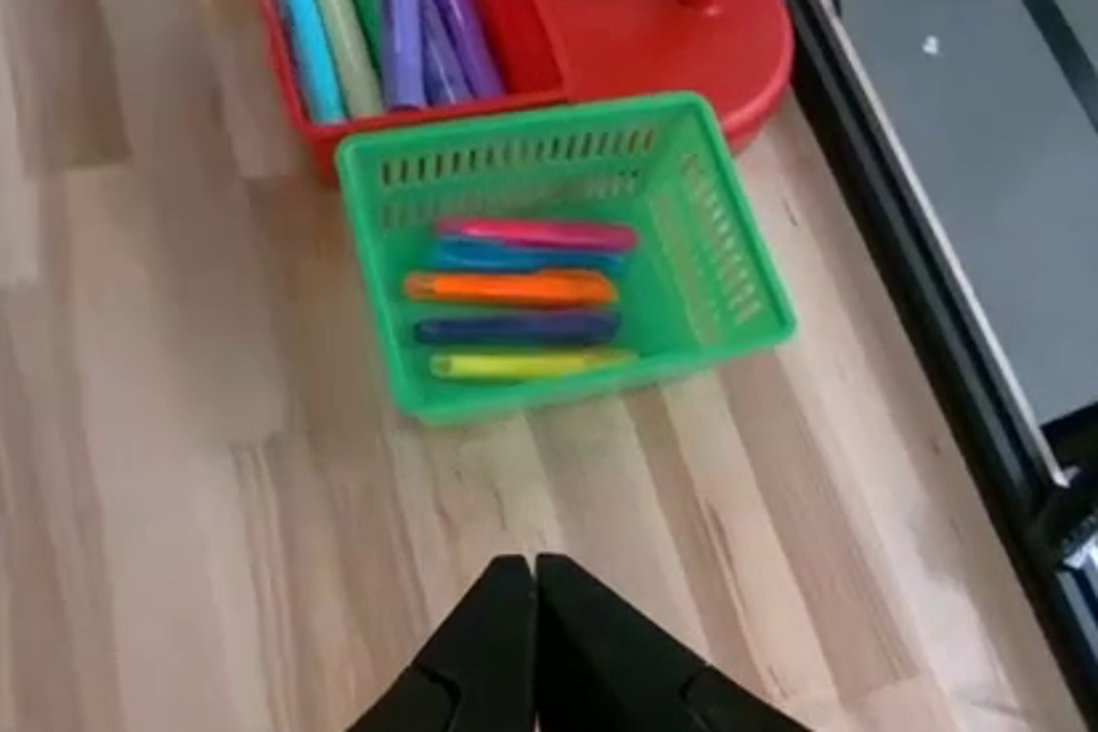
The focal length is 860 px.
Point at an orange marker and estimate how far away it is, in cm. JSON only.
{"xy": [550, 290], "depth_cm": 35.9}
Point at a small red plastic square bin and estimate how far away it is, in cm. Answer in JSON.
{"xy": [513, 25], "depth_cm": 37.3}
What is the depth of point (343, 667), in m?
0.315
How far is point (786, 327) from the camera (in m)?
0.317
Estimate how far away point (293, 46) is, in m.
0.372
